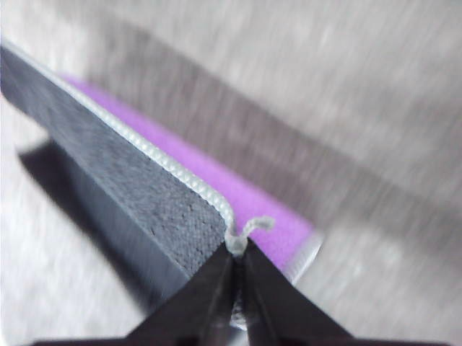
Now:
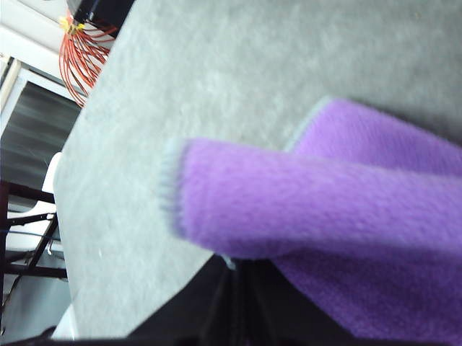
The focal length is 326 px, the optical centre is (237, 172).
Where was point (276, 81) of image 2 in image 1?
[49, 39]
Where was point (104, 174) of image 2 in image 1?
out of view
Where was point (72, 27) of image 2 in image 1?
out of view
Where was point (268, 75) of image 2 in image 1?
[43, 33]
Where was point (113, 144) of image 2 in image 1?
out of view
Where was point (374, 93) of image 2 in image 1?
[96, 54]
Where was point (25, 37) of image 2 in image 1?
out of view
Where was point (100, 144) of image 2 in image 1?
out of view
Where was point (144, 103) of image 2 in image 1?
out of view
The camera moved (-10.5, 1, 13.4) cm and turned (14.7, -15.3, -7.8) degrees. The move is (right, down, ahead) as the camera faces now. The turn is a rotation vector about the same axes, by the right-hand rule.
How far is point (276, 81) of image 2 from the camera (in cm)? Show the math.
In image 1: (49, 39)
Lens distortion: small
Corrected for the turn = (49, 39) rotated by (-14.7, 15.3, 7.8) degrees = (171, 123)
Disparity in x = 171 − 276 = -105 px
Pixels from centre = 171 − 237 = -66 px
Depth = (focal length × move right − pixels from centre × move ahead) ÷ disparity = (326 × (-10.5) − (-66) × 13.4) ÷ (-105) = (-3423 − (-884.4)) ÷ (-105) = -2538.6 ÷ (-105) = 24.2 cm
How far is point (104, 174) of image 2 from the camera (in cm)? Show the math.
In image 1: out of view, so can't triangulate
Estimated depth ≈ 42.9 cm
